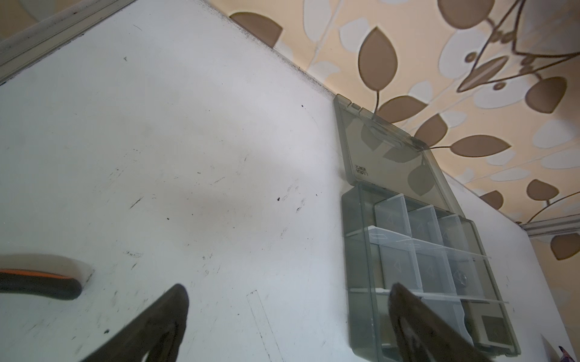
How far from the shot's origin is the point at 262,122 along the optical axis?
30.9 cm

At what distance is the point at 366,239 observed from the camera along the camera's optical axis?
24.9 cm

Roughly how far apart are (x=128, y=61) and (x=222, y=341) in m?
0.315

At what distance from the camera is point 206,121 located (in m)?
0.267

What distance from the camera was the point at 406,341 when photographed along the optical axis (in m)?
0.081

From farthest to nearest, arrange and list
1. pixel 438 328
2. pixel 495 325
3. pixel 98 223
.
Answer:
pixel 495 325 > pixel 98 223 > pixel 438 328

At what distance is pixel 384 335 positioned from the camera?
0.847ft

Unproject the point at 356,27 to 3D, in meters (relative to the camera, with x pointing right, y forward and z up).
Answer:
(0.121, 0.365, 0.259)

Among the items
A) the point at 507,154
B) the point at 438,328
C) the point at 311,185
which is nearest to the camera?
the point at 438,328

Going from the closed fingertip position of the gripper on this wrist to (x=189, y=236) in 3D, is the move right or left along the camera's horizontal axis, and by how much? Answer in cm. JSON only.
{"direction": "left", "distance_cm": 10.3}

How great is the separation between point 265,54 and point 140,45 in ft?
0.648

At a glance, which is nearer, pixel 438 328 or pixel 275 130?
pixel 438 328

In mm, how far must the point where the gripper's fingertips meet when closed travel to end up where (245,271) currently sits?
138

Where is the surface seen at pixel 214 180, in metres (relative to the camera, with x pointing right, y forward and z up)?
(-0.089, 0.241, 0.000)

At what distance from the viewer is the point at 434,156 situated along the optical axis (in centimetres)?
54.2

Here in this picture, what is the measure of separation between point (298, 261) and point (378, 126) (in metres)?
0.348

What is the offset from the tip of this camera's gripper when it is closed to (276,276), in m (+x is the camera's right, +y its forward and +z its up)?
(-0.014, 0.136, -0.052)

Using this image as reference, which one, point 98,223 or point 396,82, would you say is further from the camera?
point 396,82

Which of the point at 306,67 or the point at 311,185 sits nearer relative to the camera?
the point at 311,185

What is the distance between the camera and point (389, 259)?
29.4cm

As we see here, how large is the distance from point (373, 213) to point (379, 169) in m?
0.096

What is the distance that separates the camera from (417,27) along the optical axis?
1.134 feet

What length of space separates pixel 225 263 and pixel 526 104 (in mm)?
603

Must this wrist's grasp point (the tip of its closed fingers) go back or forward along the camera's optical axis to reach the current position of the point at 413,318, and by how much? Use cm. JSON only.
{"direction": "back", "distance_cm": 1.9}

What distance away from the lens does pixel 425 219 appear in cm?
33.4

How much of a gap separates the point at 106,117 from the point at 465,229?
0.582 meters

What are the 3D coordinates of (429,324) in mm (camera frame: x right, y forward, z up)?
(48, 69, -46)
